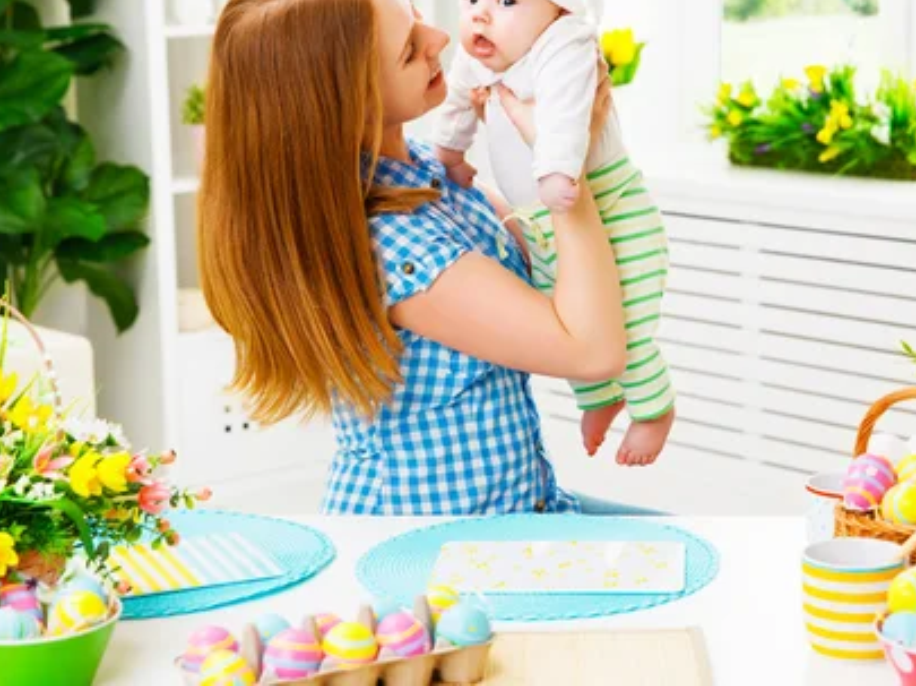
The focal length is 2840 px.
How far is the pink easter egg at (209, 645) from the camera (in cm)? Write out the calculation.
Endpoints: (179, 664), (232, 634)
Physical span ≈ 5.0 cm
Apparent span = √((232 − 179)² + (664 − 634)²) = 61 px
Depth = focal length × physical span / apparent span = 2840 × 5.0 / 61 = 232.8 cm
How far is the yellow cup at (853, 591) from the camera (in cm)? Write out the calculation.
Endpoints: (855, 537), (855, 660)
Physical span ≈ 10.6 cm
Apparent span = 660 − 537 = 123 px
Depth = focal length × physical span / apparent span = 2840 × 10.6 / 123 = 244.7 cm
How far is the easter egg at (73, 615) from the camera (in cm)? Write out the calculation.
Endpoints: (46, 624), (107, 604)
Physical span ≈ 5.4 cm
Apparent span = √((107 − 46)² + (624 − 604)²) = 64 px
Depth = focal length × physical span / apparent span = 2840 × 5.4 / 64 = 239.6 cm
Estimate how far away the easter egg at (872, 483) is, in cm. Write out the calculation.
Endpoints: (867, 453), (867, 512)
Physical span ≈ 5.4 cm
Apparent span = 512 − 453 = 59 px
Depth = focal length × physical span / apparent span = 2840 × 5.4 / 59 = 259.9 cm
